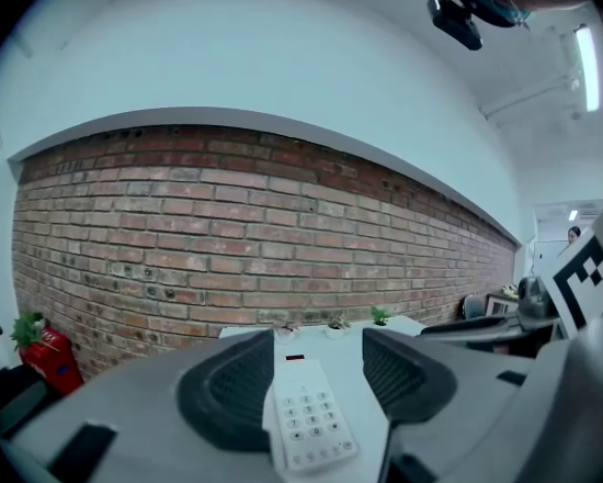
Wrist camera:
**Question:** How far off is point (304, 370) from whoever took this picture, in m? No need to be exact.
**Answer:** 0.26 meters.

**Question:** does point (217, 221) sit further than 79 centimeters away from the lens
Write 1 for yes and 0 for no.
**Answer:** 0

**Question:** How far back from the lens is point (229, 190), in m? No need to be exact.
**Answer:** 0.53 meters.

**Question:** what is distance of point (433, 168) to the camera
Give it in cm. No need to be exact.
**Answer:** 59 centimeters.

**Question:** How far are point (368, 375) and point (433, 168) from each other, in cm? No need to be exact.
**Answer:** 87 centimeters.

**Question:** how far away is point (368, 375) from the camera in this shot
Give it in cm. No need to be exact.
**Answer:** 7 centimeters.

